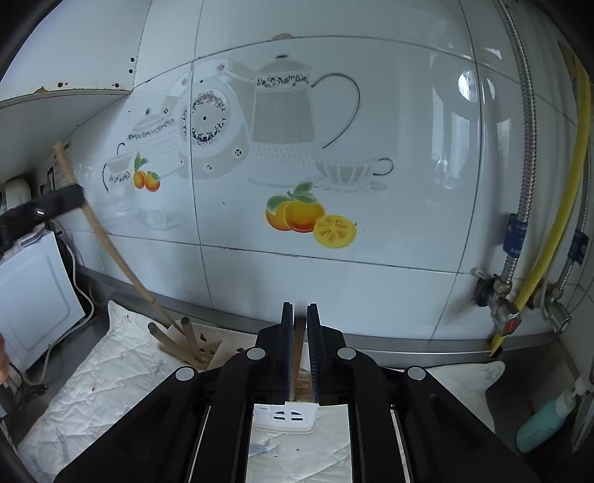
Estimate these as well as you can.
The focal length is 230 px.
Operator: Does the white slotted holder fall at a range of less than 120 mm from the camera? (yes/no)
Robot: no
